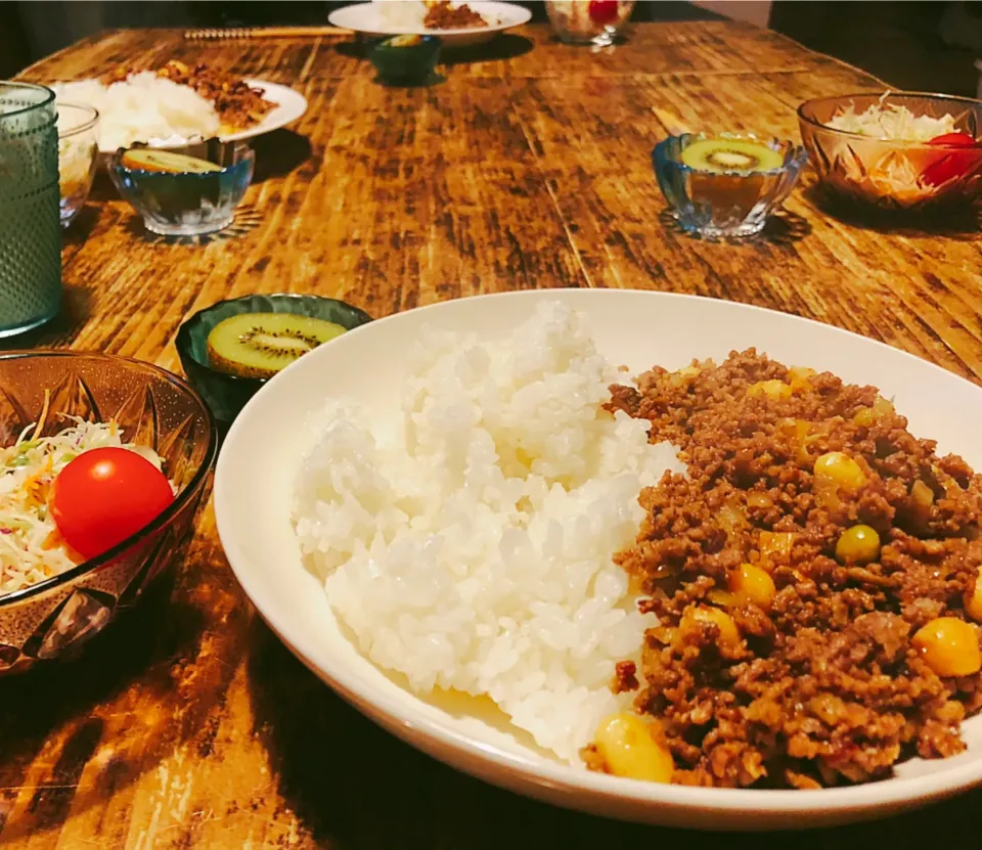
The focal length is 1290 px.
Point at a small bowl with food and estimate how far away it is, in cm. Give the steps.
Location: (255, 344)
Opposite edges: (185, 372), (351, 305)
Span in pixels = sqrt((351 - 185)^2 + (372 - 305)^2) = 179 px
Actual span: about 8.4 cm
Distance = focal length * actual span / span in pixels = 1290 * 8.4 / 179 = 60.5 cm
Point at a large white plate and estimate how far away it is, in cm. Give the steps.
Location: (271, 120)
Opposite edges: (99, 150), (306, 101)
Span in pixels = sqrt((306 - 99)^2 + (150 - 101)^2) = 213 px
Actual span: about 15.0 cm
Distance = focal length * actual span / span in pixels = 1290 * 15.0 / 213 = 90.8 cm
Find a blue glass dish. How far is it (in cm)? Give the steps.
Location: (723, 188)
Opposite edges: (658, 184), (793, 186)
Span in pixels = sqrt((793 - 658)^2 + (186 - 184)^2) = 135 px
Actual span: about 8.0 cm
Distance = focal length * actual span / span in pixels = 1290 * 8.0 / 135 = 76.4 cm
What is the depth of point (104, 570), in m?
0.466
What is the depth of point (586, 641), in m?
0.474
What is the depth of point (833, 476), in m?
0.508
